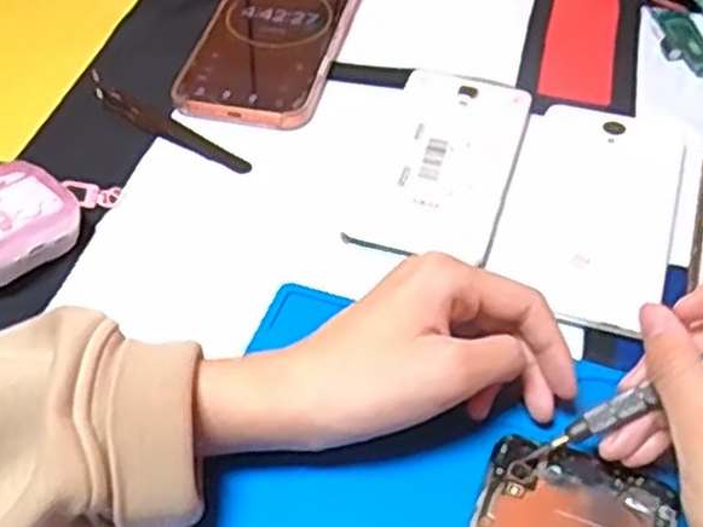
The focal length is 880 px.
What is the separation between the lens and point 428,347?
325 mm

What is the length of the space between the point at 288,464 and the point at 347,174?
6.77 inches

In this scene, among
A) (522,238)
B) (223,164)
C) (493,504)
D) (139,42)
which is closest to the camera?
(493,504)

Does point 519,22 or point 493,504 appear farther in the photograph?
point 519,22

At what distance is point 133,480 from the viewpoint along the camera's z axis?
298mm

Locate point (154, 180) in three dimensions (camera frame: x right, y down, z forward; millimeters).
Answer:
(-105, -44, 468)

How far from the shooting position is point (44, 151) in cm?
48.8

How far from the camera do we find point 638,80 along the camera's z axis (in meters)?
0.529

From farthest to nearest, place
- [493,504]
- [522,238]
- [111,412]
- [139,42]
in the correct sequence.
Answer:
1. [139,42]
2. [522,238]
3. [493,504]
4. [111,412]

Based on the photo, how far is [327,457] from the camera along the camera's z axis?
1.158ft

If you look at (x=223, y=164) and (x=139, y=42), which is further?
(x=139, y=42)

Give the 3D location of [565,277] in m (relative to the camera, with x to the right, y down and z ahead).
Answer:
(0.100, 0.007, 0.418)

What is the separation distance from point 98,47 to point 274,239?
211mm

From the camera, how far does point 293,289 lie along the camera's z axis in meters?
0.412

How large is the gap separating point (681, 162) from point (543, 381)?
0.183m

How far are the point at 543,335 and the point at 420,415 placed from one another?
63 millimetres

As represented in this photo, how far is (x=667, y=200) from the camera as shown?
453mm

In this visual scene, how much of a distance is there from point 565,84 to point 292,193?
18.8 centimetres

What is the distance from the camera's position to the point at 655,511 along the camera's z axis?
0.333m

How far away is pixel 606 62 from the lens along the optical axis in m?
0.547

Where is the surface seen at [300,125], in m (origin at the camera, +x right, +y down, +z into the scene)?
(-0.029, -0.078, 0.496)

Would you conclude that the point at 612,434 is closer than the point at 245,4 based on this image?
Yes

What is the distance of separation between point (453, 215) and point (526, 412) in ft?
0.388
